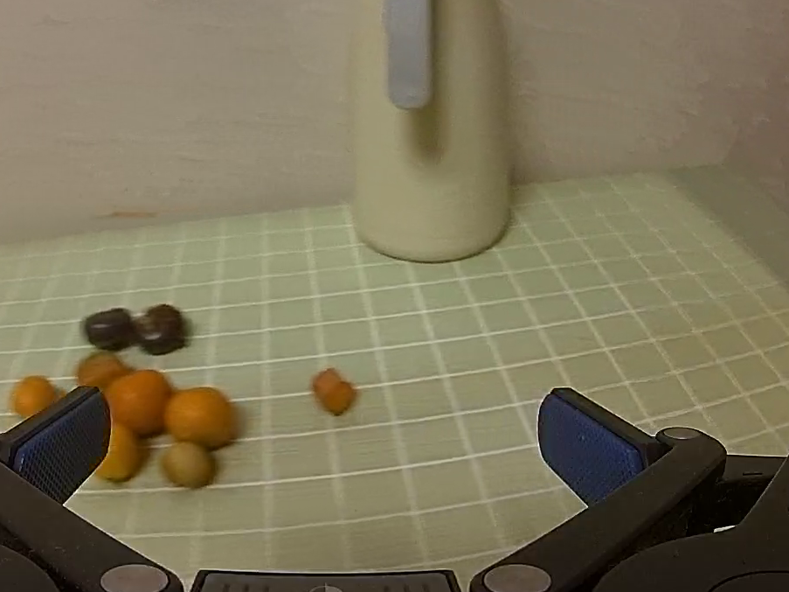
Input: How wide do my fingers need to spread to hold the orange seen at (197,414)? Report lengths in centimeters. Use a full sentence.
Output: The estimated width of the orange seen at (197,414) is 4 cm.
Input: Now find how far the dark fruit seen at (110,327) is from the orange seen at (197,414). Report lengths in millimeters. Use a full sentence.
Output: A straight line from the orange seen at (197,414) to the dark fruit seen at (110,327) would be 127 mm long.
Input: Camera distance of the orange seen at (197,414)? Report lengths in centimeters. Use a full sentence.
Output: From the viewpoint of this photo, the orange seen at (197,414) is 35 cm away.
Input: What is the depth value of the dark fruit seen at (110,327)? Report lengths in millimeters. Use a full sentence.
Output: Measured from the camera, the dark fruit seen at (110,327) is 442 mm away.
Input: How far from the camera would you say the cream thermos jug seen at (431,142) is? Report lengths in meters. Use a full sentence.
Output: The camera sees the cream thermos jug seen at (431,142) at a depth of 0.47 m.
